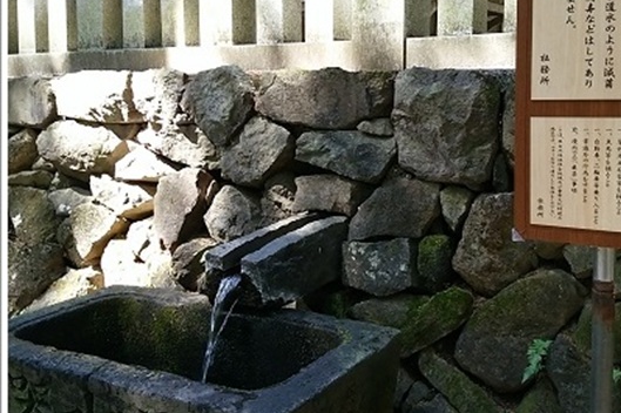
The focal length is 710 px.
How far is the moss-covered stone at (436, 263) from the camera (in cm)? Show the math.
Edges: (434, 234), (434, 292)
Actual size ≈ 21.2 cm
Apparent size = 292 - 234 = 58 px
Depth = focal length * actual size / apparent size = 710 * 21.2 / 58 = 259.5 cm
